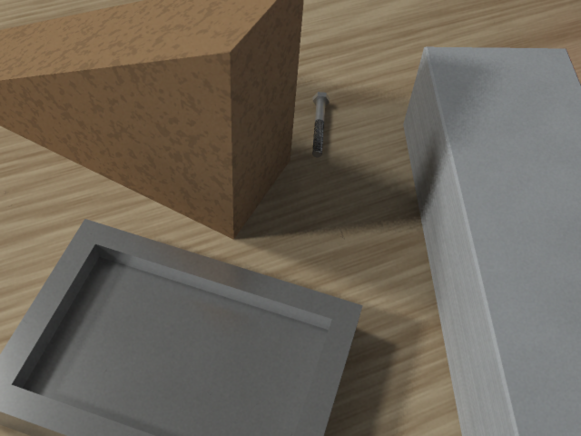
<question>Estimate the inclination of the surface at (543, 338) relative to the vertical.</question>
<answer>About 90 degrees</answer>
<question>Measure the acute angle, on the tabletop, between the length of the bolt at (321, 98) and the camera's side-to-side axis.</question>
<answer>About 86 degrees</answer>
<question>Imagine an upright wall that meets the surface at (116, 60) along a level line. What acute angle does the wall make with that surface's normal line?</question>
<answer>About 31 degrees</answer>
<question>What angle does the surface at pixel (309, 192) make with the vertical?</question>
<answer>About 90 degrees</answer>
